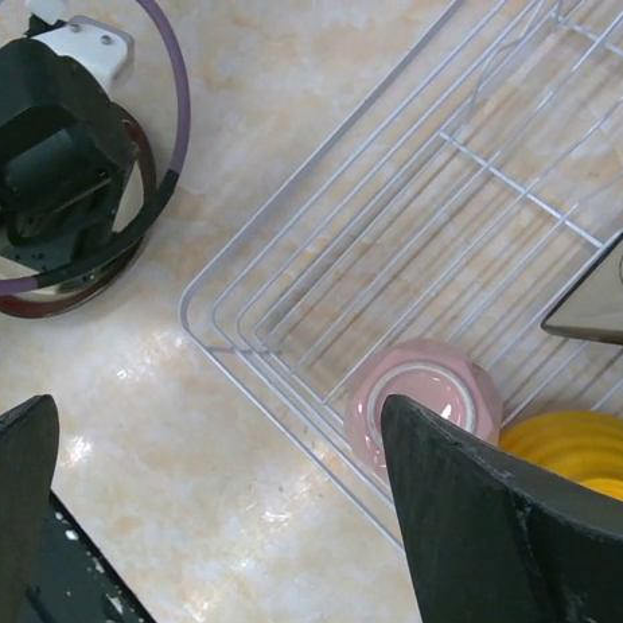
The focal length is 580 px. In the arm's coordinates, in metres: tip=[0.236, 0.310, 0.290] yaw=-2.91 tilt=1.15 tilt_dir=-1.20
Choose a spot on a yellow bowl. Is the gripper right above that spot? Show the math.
Yellow bowl: at (590, 447)
Going straight down, the gripper lands at: (339, 454)
Error right in the image ≈ 0.139 m
Error up in the image ≈ -0.001 m
Image right, in the arm's axes = (cos(yaw), sin(yaw)) = (cos(-2.91), sin(-2.91)) = (-0.973, -0.230)
Image up, in the arm's axes = (-sin(yaw), cos(yaw)) = (0.230, -0.973)
Move = error right * image right + error up * image up = 0.139 * (-0.973, -0.230) + (-0.001) * (0.230, -0.973) = (-0.135, -0.031) m
New position = tip + move = (0.236, 0.310) + (-0.135, -0.031) = (0.101, 0.279) m
Distance to move = sqrt((-0.135)^2 + (-0.031)^2) = 0.139 m
Lined up (within 0.02 m)? 0.139 >= 0.02, so no
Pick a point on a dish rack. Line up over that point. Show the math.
Dish rack: at (551, 104)
Going straight down, the gripper lands at: (339, 454)
Error right in the image ≈ 0.160 m
Error up in the image ≈ 0.239 m
Image right, in the arm's axes = (cos(yaw), sin(yaw)) = (cos(-2.91), sin(-2.91)) = (-0.973, -0.230)
Image up, in the arm's axes = (-sin(yaw), cos(yaw)) = (0.230, -0.973)
Move = error right * image right + error up * image up = 0.160 * (-0.973, -0.230) + 0.239 * (0.230, -0.973) = (-0.101, -0.269) m
New position = tip + move = (0.236, 0.310) + (-0.101, -0.269) = (0.135, 0.041) m
Distance to move = sqrt((-0.101)^2 + (-0.269)^2) = 0.287 m
Already lined up (within 0.02 m)? 0.287 >= 0.02, so no
